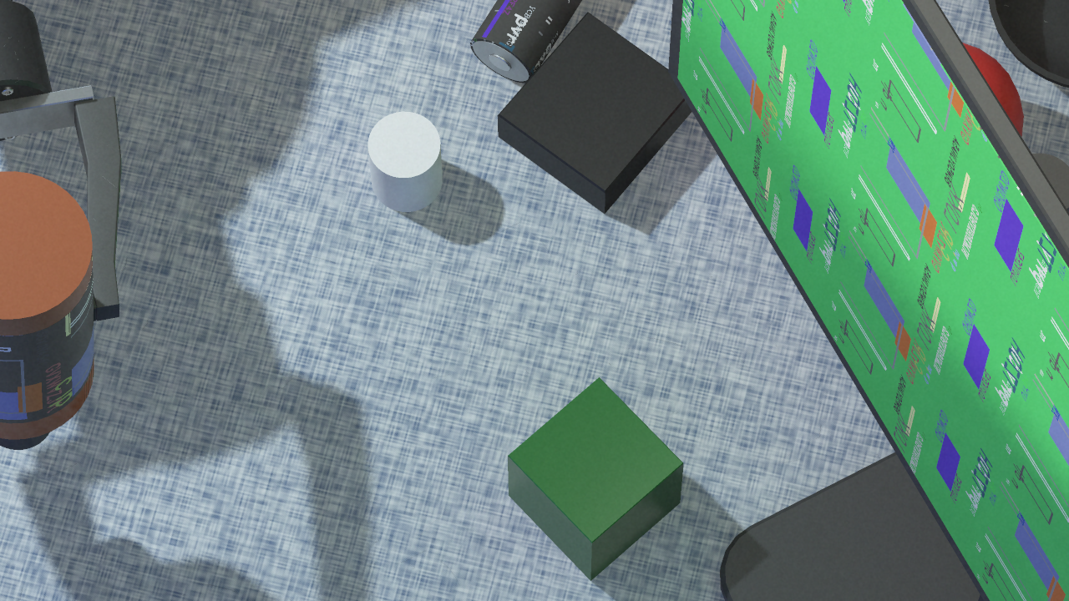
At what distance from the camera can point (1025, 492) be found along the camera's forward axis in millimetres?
1622

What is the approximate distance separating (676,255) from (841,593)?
0.178m

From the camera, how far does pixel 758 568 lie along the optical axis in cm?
184.4

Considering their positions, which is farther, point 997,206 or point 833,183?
point 833,183

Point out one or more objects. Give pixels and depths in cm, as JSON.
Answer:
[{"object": "box", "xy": [594, 113], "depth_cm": 190.7}]

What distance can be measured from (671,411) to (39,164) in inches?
12.23

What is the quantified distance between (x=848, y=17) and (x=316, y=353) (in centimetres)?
42.4

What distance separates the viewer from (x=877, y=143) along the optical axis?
5.217 feet

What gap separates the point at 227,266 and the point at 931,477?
1.161ft

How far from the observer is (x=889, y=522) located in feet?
6.075

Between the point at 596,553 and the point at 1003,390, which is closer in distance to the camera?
the point at 1003,390

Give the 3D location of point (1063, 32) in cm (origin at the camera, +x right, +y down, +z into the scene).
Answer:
(24.4, -12.3, 194.5)

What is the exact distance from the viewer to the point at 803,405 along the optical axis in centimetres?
188.2

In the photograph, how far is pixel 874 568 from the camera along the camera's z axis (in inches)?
72.59

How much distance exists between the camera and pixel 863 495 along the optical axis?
1.856 m

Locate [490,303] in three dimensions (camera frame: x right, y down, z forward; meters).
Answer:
(-0.020, 0.001, 1.901)

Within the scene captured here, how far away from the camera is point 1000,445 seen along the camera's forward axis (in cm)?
162.4

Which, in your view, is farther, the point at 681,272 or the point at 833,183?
the point at 681,272
